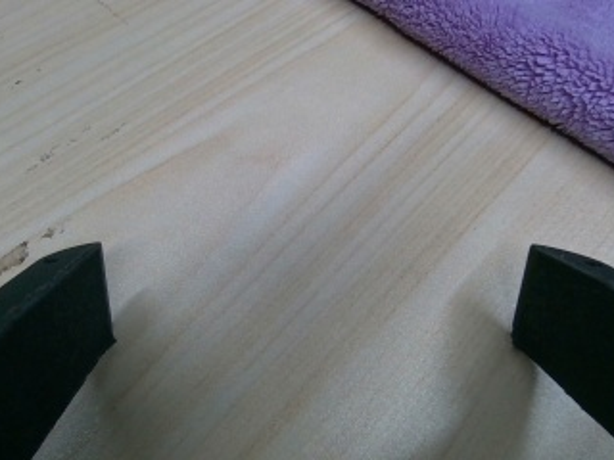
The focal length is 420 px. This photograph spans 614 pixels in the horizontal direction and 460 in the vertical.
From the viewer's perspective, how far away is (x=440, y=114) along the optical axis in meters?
0.13

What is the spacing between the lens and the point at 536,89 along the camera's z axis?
127 mm

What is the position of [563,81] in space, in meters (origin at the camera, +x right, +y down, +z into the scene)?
(0.073, -0.043, 0.125)

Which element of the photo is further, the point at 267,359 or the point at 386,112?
the point at 386,112

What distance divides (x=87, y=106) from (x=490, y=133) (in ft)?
0.41

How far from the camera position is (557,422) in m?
0.09

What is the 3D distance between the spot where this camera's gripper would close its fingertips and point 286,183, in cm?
2.2

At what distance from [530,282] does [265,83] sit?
95 mm

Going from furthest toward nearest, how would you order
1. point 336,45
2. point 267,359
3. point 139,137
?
point 336,45
point 139,137
point 267,359

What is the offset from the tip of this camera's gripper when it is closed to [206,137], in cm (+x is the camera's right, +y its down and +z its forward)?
(-3.1, -3.5, 0.9)

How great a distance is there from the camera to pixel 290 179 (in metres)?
0.12

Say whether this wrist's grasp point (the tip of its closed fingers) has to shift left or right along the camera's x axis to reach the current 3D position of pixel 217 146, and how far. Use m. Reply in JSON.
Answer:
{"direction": "left", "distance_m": 0.027}

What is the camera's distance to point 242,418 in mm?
90

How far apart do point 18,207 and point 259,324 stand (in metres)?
0.07

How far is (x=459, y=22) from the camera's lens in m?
0.13

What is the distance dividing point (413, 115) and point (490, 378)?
7.7 cm

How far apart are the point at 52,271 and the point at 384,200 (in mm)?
82

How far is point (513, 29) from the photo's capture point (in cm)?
13.0

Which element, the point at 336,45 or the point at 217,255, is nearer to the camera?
the point at 217,255

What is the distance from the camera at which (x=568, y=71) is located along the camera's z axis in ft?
0.41

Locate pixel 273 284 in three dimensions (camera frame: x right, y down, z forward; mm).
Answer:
(-9, 14, 104)

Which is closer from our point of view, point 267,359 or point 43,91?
point 267,359

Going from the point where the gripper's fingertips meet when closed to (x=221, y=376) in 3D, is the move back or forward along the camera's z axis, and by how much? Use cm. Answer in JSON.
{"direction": "back", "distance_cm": 2.1}

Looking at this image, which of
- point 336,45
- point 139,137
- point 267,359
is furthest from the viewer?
point 336,45

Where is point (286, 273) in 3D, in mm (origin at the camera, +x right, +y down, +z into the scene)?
(-5, 11, 105)

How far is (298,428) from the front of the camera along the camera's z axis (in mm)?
90

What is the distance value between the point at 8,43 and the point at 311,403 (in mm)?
154
